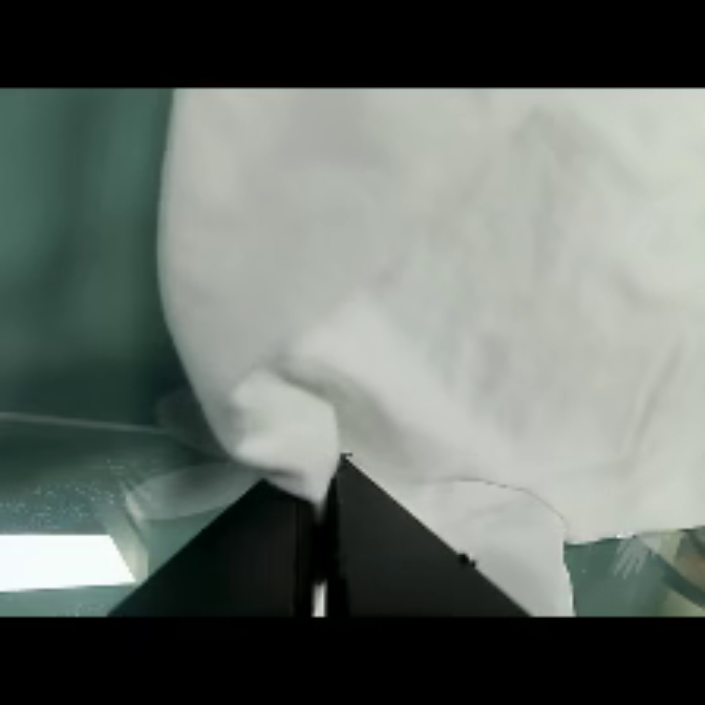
Looking through the camera, pixel (58, 451) is about fourteen centimetres away.
In this image, the depth of pixel (42, 467) is roughly fourteen centimetres.
Along the camera's viewing axis, pixel (23, 542) is fifteen centimetres out.
The distance between the lens and pixel (95, 158) is thirteen centimetres.
Along the camera's viewing axis, pixel (99, 281) is fourteen centimetres out.
